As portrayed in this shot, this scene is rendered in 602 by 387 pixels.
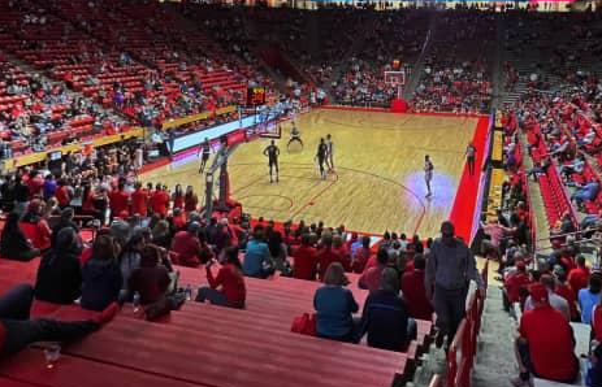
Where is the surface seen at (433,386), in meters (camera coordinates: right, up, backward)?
(0.59, -0.85, -2.79)

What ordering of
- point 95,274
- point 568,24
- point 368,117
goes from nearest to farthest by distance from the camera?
point 95,274 → point 368,117 → point 568,24

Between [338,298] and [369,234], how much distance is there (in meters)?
9.99

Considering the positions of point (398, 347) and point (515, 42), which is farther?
point (515, 42)

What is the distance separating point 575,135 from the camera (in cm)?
2302

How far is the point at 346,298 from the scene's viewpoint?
4.82 meters

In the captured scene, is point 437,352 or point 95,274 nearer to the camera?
point 95,274

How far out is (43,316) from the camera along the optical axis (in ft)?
14.4

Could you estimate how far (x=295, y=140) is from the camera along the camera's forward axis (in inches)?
1047

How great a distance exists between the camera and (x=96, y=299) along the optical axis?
186 inches

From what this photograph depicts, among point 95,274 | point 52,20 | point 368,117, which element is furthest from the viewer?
point 368,117

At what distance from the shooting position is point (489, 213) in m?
15.5

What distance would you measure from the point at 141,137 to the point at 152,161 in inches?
76.2

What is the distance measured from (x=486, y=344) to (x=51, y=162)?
13063mm

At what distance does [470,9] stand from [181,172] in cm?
3568

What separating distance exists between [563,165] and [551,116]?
36.6 ft

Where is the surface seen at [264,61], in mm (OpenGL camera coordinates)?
(-2657, 9620, -44480)

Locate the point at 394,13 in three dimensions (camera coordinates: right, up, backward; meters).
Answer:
(7.69, 14.82, -50.14)

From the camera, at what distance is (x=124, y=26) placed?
1369 inches

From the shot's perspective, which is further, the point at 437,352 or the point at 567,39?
the point at 567,39

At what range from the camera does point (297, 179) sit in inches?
788

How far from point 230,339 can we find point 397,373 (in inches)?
46.6

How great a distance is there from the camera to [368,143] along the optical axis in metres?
26.7
